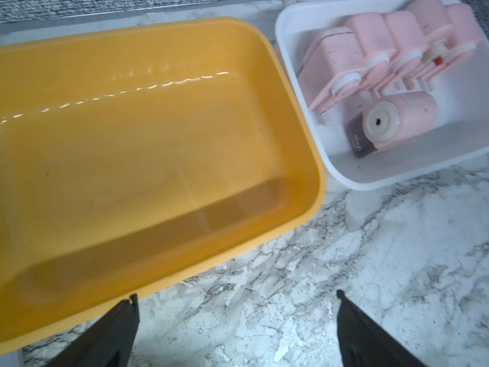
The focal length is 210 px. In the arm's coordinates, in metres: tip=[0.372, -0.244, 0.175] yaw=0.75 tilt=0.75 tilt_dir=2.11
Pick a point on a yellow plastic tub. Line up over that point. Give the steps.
Yellow plastic tub: pixel (124, 158)
Where the gripper would land: (206, 272)
Error right in the image: about -0.106 m
Error up in the image: about 0.129 m
Image right, in the arm's axes = (cos(yaw), sin(yaw)) = (cos(0.75), sin(0.75)) = (0.732, 0.682)
Image up, in the arm's axes = (-sin(yaw), cos(yaw)) = (-0.682, 0.732)
Move = error right * image right + error up * image up = -0.106 * (0.732, 0.682) + 0.129 * (-0.682, 0.732) = (-0.166, 0.022) m
Goal = tip + move = (0.372, -0.244) + (-0.166, 0.022) = (0.206, -0.222) m
Length of the move = sqrt((-0.166)^2 + 0.022^2) = 0.167 m
Lined up before the move (within 0.02 m)? 0.167 >= 0.02, so no
